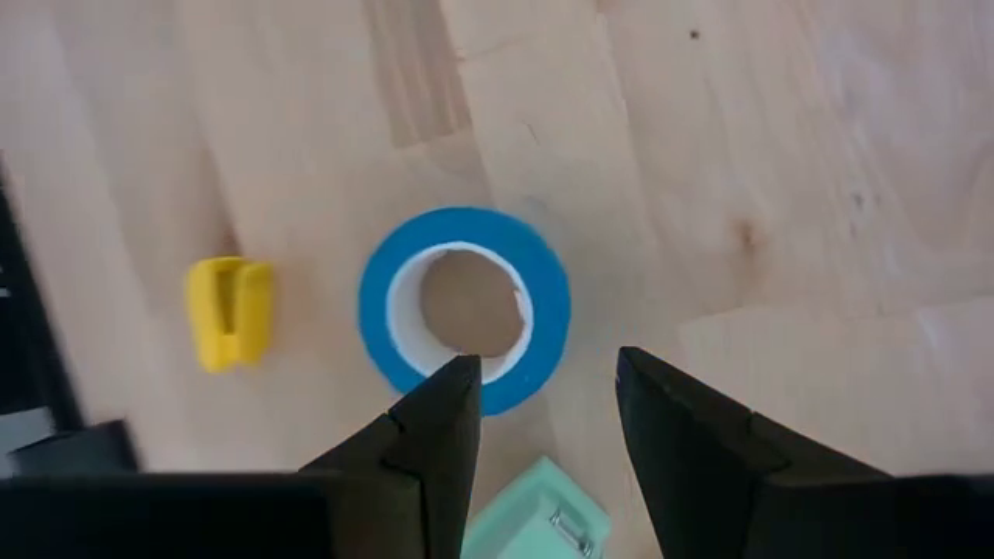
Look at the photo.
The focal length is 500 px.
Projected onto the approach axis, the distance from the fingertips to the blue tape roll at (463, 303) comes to 6.0 centimeters.
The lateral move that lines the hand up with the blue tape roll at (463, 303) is 2.2 centimeters left.
